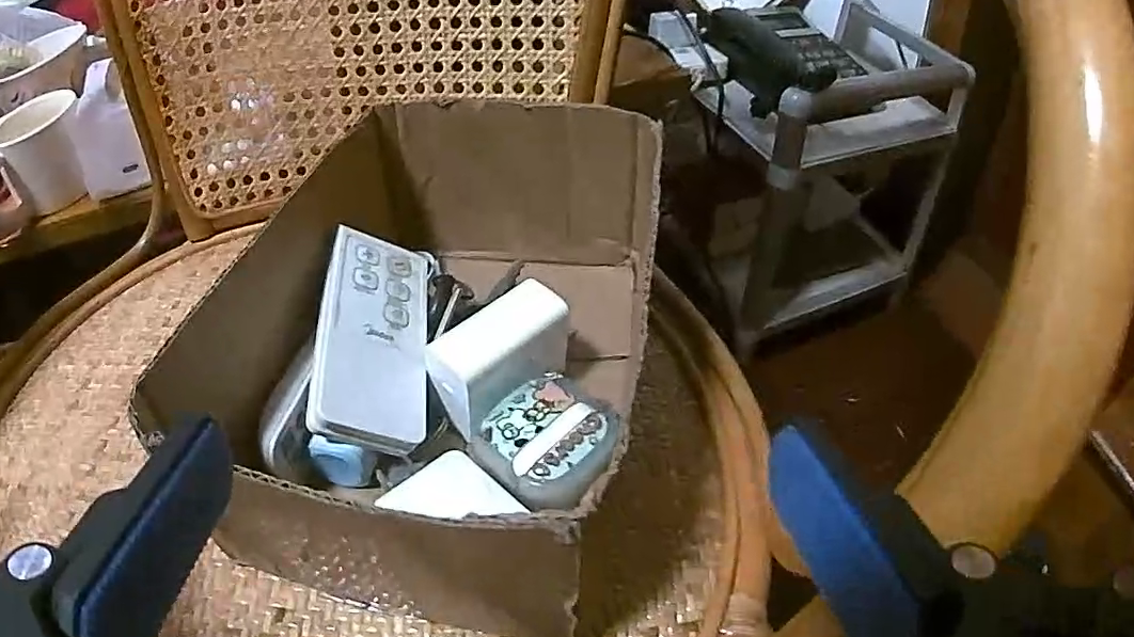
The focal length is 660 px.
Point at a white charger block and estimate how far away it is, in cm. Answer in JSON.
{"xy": [518, 337], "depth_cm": 28.7}
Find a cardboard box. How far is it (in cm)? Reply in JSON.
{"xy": [483, 184], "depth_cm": 38.5}
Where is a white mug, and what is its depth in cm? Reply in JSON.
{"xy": [32, 149], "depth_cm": 47.2}
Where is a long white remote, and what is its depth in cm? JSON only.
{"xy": [371, 337], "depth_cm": 28.9}
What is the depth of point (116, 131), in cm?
48.6
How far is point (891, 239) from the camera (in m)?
0.92
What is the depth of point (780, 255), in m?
0.74
